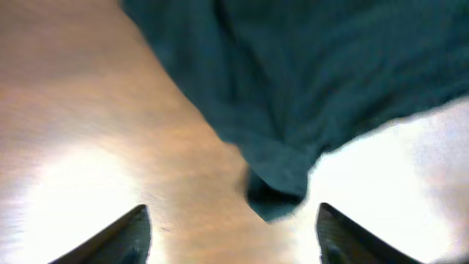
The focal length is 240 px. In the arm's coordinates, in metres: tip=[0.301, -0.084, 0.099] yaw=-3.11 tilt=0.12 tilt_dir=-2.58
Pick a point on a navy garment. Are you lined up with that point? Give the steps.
Navy garment: at (297, 72)
Where the gripper would land: (220, 122)
Error right in the picture ≈ 0.060 m
Error up in the picture ≈ 0.040 m
Picture right, in the arm's axes = (cos(yaw), sin(yaw)) = (cos(-3.11), sin(-3.11)) = (-1.000, -0.032)
Picture up, in the arm's axes = (-sin(yaw), cos(yaw)) = (0.032, -1.000)
Move = error right × picture right + error up × picture up = 0.060 × (-1.000, -0.032) + 0.040 × (0.032, -1.000) = (-0.059, -0.042) m
New position = tip + move = (0.301, -0.084) + (-0.059, -0.042) = (0.242, -0.126) m
Distance to move = √((-0.059)² + (-0.042)²) = 0.072 m
Lined up (within 0.02 m)? 0.072 ≥ 0.02, so no
